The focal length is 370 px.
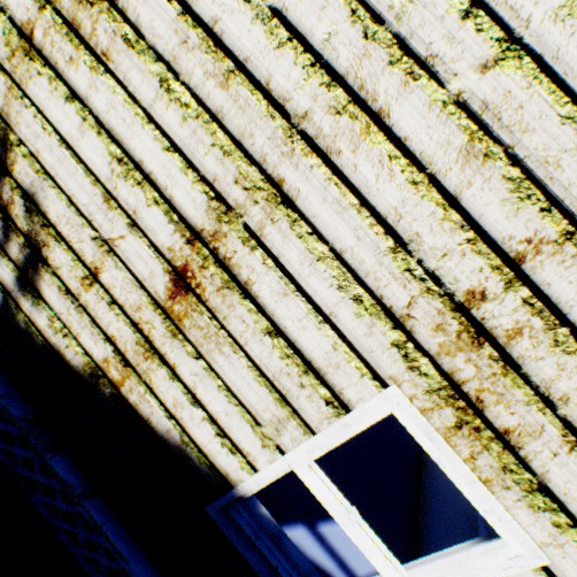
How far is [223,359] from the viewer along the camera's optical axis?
6.81ft

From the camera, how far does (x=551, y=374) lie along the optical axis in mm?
1467

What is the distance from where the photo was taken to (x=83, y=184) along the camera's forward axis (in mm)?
2159

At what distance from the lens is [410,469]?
20.5 ft

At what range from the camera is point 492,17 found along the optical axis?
1.27m

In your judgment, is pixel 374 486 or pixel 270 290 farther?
pixel 374 486

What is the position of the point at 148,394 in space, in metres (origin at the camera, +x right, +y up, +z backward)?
(-0.90, -0.68, -2.37)

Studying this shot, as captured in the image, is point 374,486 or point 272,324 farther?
point 374,486

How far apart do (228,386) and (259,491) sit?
96.4 inches

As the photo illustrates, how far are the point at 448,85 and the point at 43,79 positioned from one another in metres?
2.15

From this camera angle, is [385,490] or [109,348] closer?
[109,348]

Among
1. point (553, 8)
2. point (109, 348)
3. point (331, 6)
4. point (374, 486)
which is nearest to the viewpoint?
point (553, 8)

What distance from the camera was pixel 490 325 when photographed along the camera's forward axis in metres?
1.51

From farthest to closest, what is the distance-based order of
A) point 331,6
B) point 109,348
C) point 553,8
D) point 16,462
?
point 16,462 > point 109,348 > point 331,6 > point 553,8

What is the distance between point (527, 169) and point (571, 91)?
10.6 inches

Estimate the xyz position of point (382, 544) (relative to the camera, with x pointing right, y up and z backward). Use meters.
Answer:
(1.20, -3.26, -4.67)

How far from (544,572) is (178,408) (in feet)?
6.69

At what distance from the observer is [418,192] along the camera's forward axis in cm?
149

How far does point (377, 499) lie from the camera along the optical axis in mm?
5174

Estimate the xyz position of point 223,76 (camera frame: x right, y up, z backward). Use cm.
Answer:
(-30, 97, -169)

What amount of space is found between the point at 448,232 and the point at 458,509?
16.9 ft

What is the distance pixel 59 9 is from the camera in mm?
1936

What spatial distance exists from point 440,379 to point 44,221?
8.16 feet
